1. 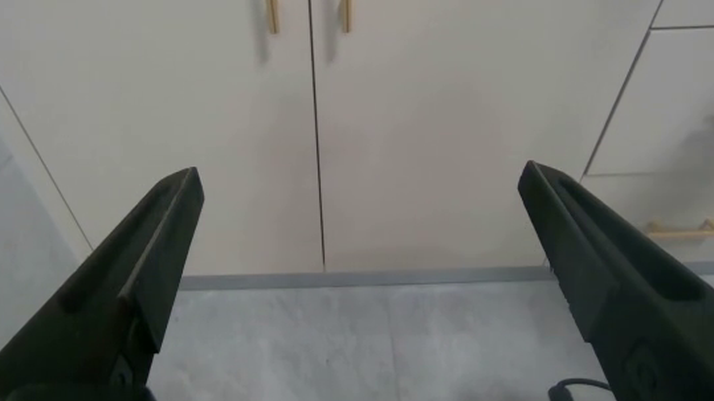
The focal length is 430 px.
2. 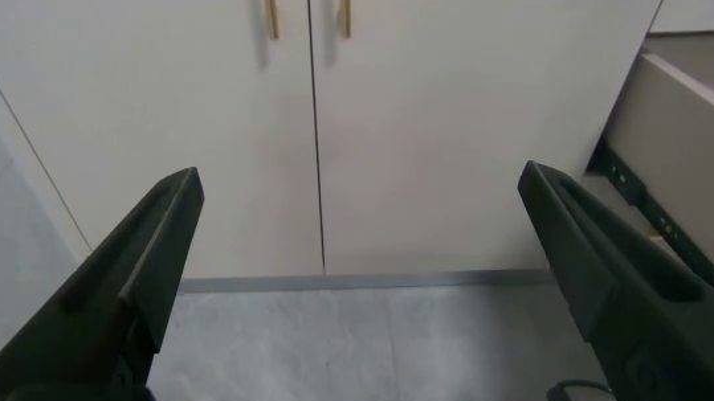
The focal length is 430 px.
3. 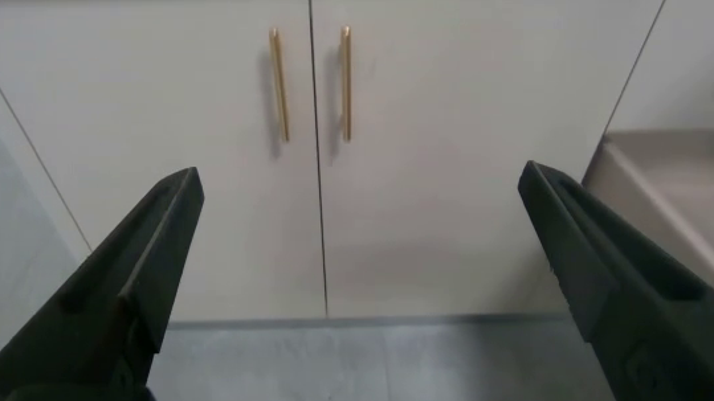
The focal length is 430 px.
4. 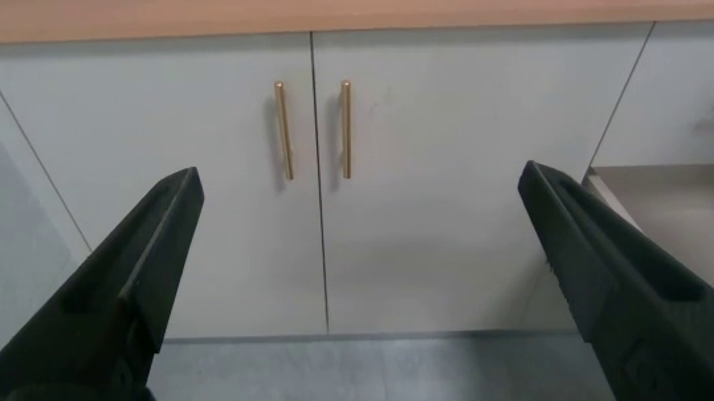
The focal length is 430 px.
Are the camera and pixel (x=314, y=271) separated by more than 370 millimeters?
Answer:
Yes
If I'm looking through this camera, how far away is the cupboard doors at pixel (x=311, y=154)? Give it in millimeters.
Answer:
Approx. 595 millimeters
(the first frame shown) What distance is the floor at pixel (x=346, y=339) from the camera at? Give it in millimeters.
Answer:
Approx. 799 millimeters
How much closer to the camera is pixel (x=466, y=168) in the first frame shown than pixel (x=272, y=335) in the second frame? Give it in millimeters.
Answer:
160 millimeters
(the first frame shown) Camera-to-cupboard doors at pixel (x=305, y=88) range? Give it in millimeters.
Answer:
Approx. 539 millimeters
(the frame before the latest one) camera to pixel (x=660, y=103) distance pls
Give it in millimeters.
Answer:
Approx. 582 millimeters
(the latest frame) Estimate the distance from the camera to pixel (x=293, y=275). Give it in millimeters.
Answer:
Approx. 771 millimeters
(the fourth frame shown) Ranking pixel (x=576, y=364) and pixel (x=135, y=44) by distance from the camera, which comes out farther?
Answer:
Pixel (x=576, y=364)
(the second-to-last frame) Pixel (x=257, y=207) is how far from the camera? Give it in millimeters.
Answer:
Approx. 659 millimeters
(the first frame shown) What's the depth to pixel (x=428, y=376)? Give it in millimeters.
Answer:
Approx. 753 millimeters
